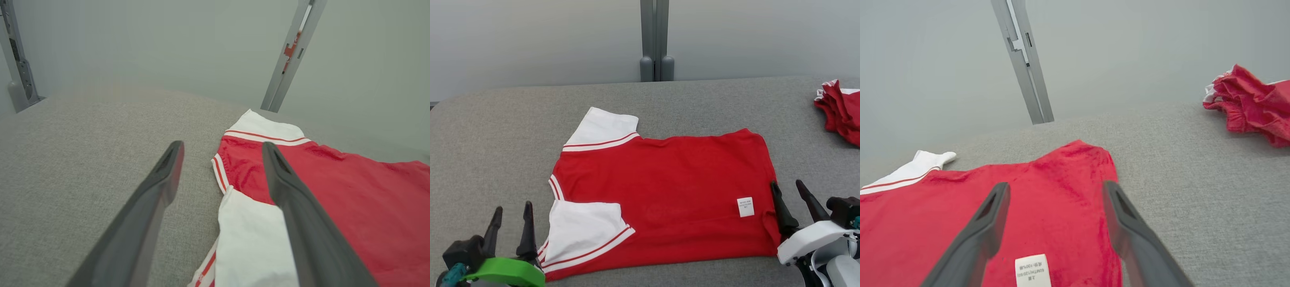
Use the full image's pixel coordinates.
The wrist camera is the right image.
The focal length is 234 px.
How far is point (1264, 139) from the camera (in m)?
0.257
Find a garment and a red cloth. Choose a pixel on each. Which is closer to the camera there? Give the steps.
Garment: at (933, 223), depth ≈ 27.7 cm
Red cloth: at (1279, 109), depth ≈ 22.2 cm
Compare the depths: 22.2 < 27.7
Answer: red cloth
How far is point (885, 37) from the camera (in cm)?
67.7
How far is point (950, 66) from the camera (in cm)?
70.7
